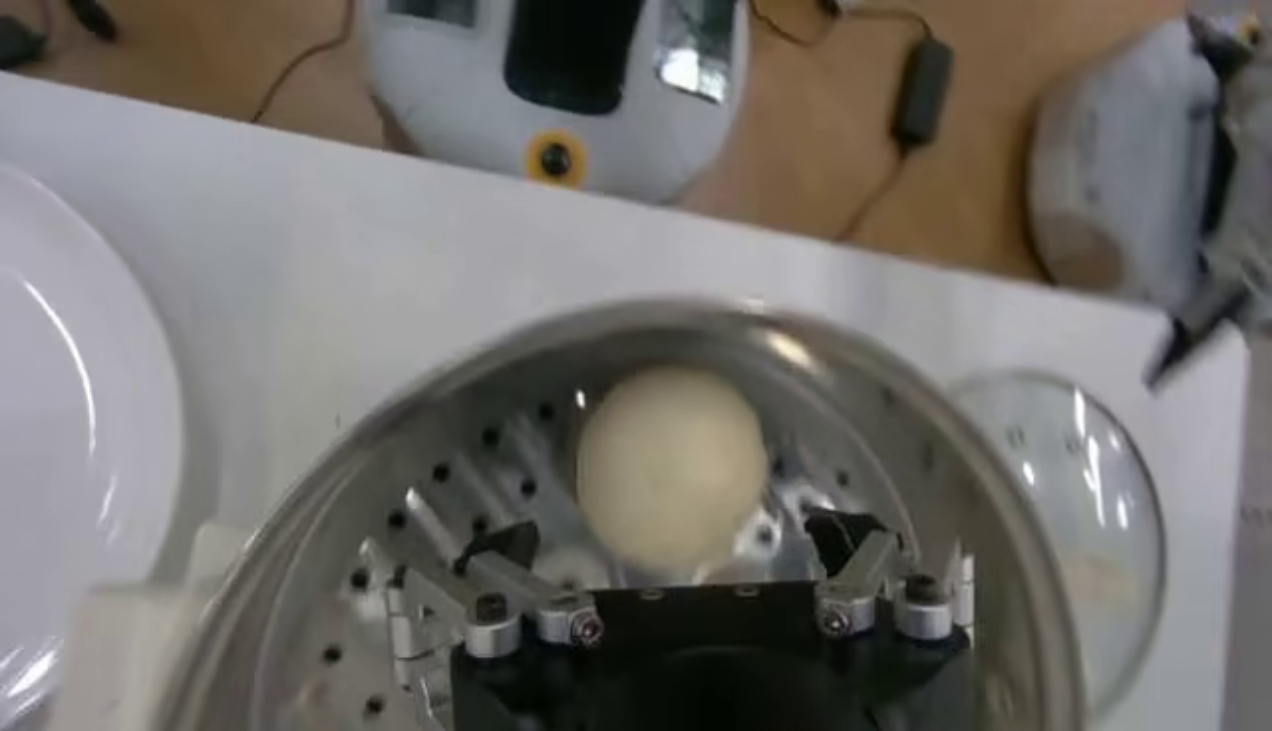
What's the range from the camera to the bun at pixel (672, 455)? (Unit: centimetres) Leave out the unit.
22.5
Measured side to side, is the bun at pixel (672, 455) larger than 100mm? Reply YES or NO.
NO
